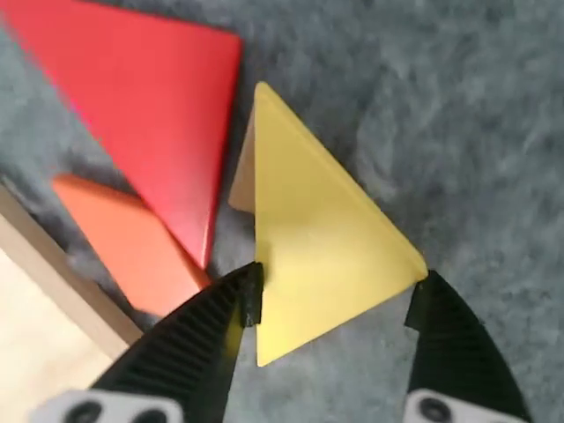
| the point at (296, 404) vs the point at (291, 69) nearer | the point at (291, 69) |
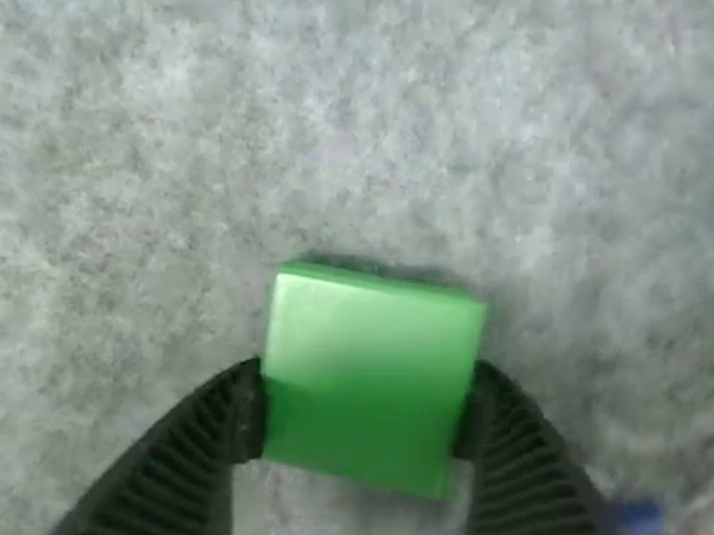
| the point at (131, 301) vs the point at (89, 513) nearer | the point at (89, 513) |
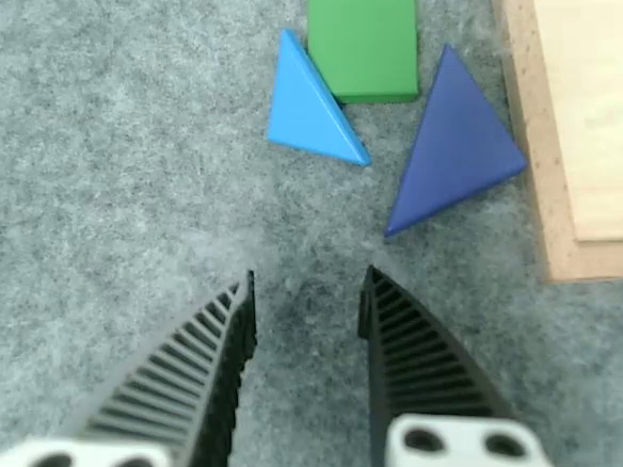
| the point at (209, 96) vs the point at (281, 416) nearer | the point at (281, 416) |
